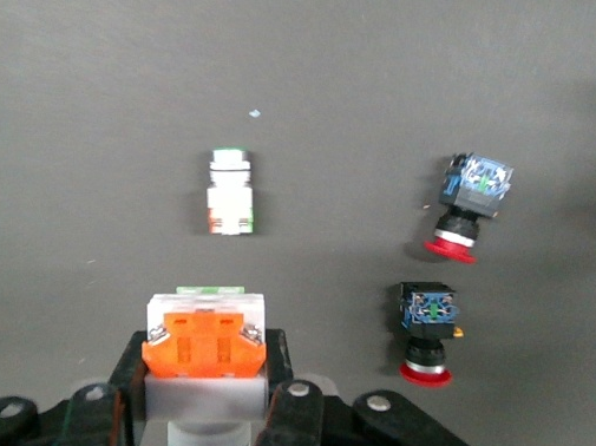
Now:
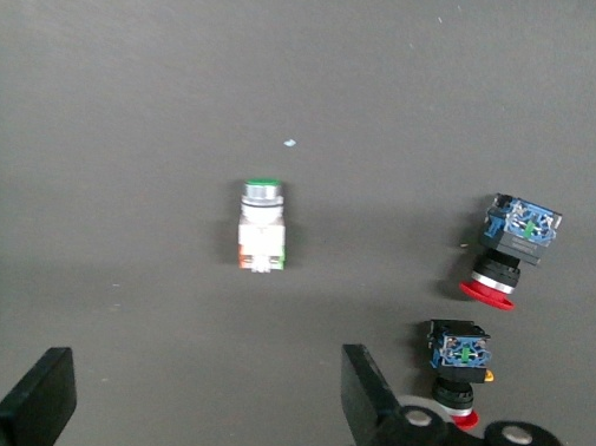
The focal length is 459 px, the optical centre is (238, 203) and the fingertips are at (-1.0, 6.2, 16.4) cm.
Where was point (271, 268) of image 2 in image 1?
[241, 231]
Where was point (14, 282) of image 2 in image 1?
out of view
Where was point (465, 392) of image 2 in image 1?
[436, 349]
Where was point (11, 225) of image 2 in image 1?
out of view
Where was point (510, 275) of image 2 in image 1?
[470, 228]
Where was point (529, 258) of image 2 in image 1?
[485, 212]
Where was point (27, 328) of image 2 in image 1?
[3, 311]
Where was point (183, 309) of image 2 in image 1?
[157, 281]
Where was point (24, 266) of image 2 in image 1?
out of view
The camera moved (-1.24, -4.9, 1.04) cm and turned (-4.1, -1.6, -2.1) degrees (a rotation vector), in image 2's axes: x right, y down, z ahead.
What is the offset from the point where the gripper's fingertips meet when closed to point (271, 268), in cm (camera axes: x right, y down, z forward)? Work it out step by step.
Match in image 1: (241, 231)
Lens distortion: small
Corrected for the turn = (241, 231) rotated by (4.1, 1.6, 2.1) degrees = (253, 198)
Parallax in y = 198 − 268 = -70 px
Pixels from centre = 198 − 203 = -5 px
Depth = (focal length × move down − pixels from centre × move ahead) / parallax = (459 × (-4.9) − (-5) × 1.04) / (-70) = (-2249.1 − (-5.2)) / (-70) = -2243.9 / (-70) = 32.1 cm
Right of the camera = (x − centre x) × depth / focal length = (271 − 238) × 32.1 / 459 = 2.3 cm
Down from the camera = (y − centre y) × depth / focal length = (268 − 203) × 32.1 / 459 = 4.5 cm
From the fingertips = (right, down, depth) − fingertips = (2.3, 4.5, 32.1) − (-1.0, 6.2, 16.4) = (3.3, -1.7, 15.7) cm
Between the fingers? no
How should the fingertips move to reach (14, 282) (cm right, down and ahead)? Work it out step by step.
Match in image 1: out of view, so can't triangulate
Estimated depth ≈ 36.6 cm
Right of the camera ≈ -18.0 cm
Down from the camera ≈ 6.4 cm
From the fingertips = (right, down, depth) − fingertips = (-18.0, 6.4, 36.6) − (-1.0, 6.2, 16.4) = (-17.0, 0.2, 20.2) cm
Between the fingers? no
